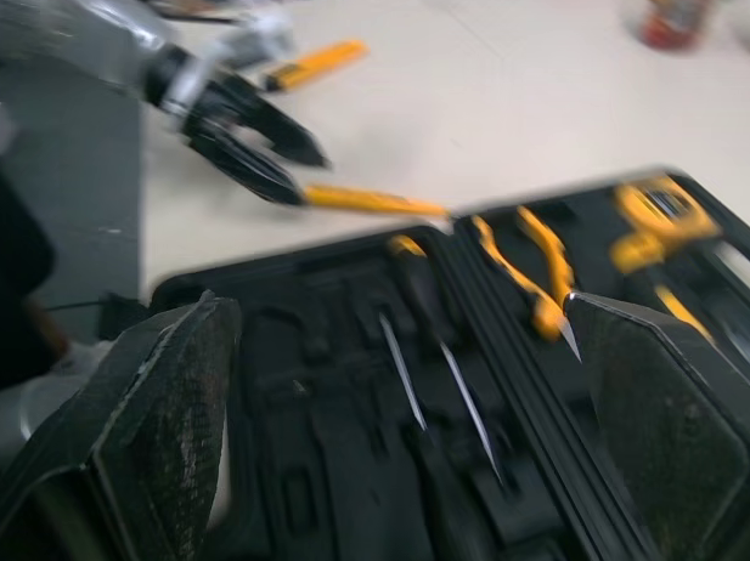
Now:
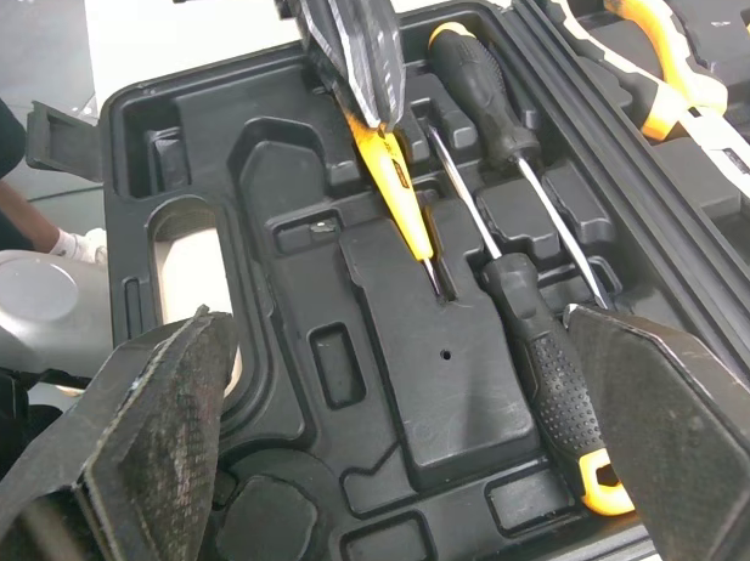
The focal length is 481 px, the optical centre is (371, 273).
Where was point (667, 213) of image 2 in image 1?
[541, 397]
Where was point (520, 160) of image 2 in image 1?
[445, 348]
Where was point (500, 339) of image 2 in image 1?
[417, 488]
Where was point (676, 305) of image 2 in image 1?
[541, 468]
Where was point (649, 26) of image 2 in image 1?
[542, 251]
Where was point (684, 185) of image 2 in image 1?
[556, 375]
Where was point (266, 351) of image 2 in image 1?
[248, 489]
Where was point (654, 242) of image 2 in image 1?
[529, 419]
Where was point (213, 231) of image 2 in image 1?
hidden
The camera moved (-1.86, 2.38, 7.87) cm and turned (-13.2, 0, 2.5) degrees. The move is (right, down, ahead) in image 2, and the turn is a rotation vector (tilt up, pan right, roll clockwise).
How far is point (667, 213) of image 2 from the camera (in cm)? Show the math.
In image 1: (541, 397)
Lens distortion: small
Without the rotation = (541, 397) rotated by (13.2, 0, -2.5) degrees = (539, 276)
Shift in x = 539 - 667 = -128 px
Pixels from centre = 539 - 371 = 168 px
Depth = (focal length * move right - pixels from centre * move ahead) / shift = (481 * (-1.86) - 168 * 7.87) / (-128) = (-894.66 - 1322.16) / (-128) = -2216.82 / (-128) = 17.3 cm
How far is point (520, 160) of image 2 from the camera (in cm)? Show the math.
In image 1: (445, 348)
Lens distortion: small
Without the rotation = (445, 348) rotated by (13.2, 0, -2.5) degrees = (445, 233)
Shift in x = 445 - 520 = -75 px
Pixels from centre = 445 - 371 = 74 px
Depth = (focal length * move right - pixels from centre * move ahead) / shift = (481 * (-1.86) - 74 * 7.87) / (-75) = (-894.66 - 582.38) / (-75) = -1477.04 / (-75) = 19.7 cm
